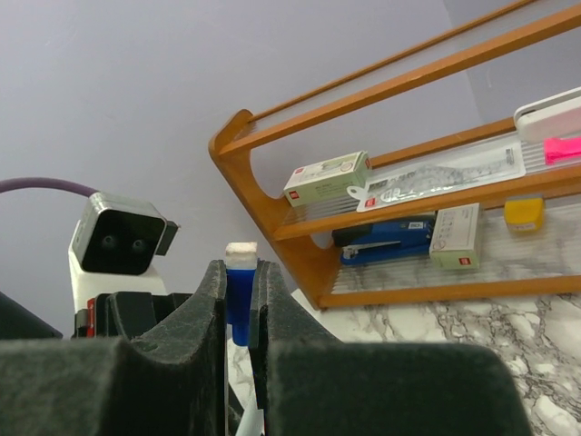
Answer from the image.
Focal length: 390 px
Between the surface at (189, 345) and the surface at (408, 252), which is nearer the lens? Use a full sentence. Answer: Checking the surface at (408, 252) against the surface at (189, 345), the one with less depth is the surface at (189, 345).
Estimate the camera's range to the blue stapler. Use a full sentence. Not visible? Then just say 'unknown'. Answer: From where the picture was taken, the blue stapler is about 59.1 cm away.
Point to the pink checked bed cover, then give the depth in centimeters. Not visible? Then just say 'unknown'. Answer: unknown
